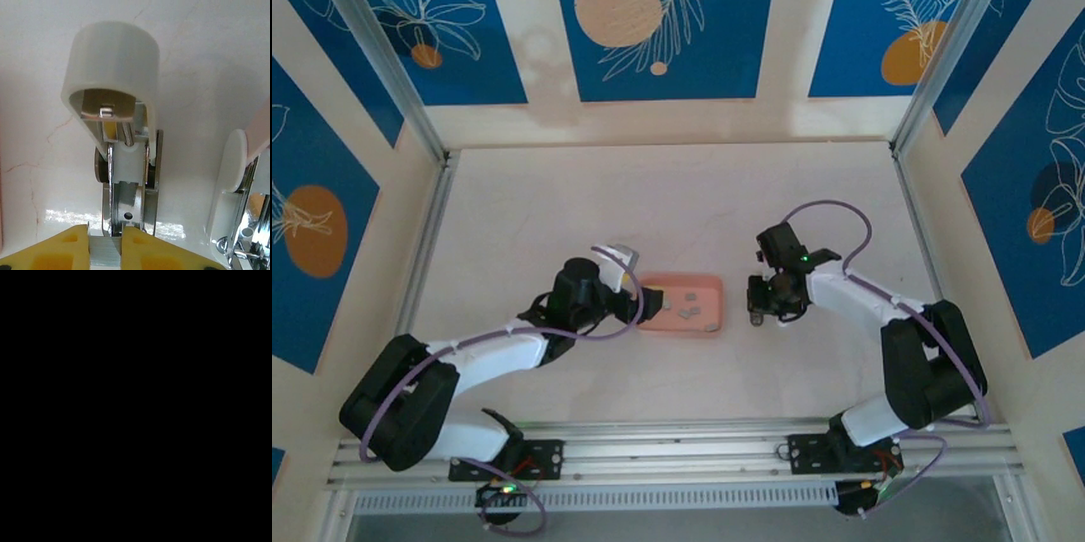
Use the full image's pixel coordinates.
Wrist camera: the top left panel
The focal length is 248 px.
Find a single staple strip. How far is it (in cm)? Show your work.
Location: (104, 252)
Opposite edges: (103, 265), (105, 236)
Size in the image = √((105 − 103)² + (265 − 236)²) = 29 px
Physical size ≈ 1.0 cm
Depth = focal length × physical size ÷ size in the image = 248 × 1.0 ÷ 29 = 8.6 cm
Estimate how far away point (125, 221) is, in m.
0.109
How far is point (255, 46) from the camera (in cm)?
10.1
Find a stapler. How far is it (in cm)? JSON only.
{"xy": [114, 70], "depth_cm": 5.0}
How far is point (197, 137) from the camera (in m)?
0.114
